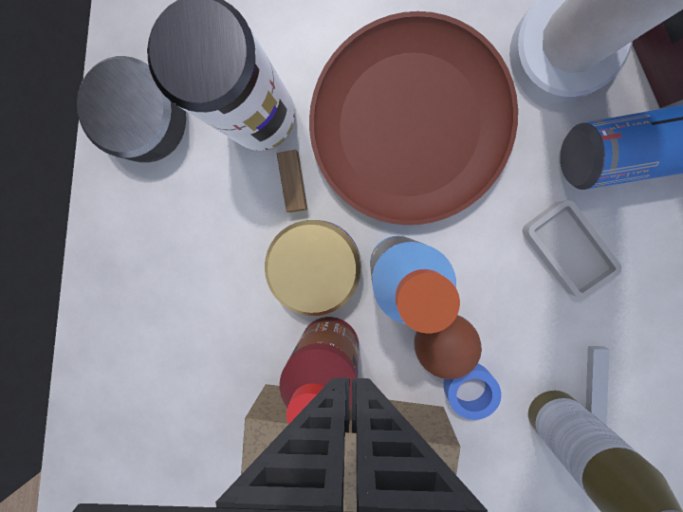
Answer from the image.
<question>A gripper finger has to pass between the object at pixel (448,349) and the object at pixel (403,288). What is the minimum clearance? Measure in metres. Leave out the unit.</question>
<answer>0.026</answer>
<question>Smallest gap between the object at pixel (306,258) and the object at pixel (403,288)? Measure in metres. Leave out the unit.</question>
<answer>0.008</answer>
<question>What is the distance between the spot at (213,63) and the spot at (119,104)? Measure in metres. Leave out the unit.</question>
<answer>0.150</answer>
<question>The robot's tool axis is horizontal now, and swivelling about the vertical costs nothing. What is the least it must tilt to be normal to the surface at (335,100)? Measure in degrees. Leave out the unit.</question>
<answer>67</answer>
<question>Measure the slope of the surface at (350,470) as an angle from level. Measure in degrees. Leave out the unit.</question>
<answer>0</answer>
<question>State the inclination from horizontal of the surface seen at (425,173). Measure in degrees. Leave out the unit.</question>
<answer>0</answer>
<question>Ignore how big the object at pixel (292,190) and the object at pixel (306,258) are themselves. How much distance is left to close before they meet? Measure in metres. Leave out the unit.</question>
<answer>0.010</answer>
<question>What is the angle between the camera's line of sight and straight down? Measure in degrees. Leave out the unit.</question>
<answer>7</answer>
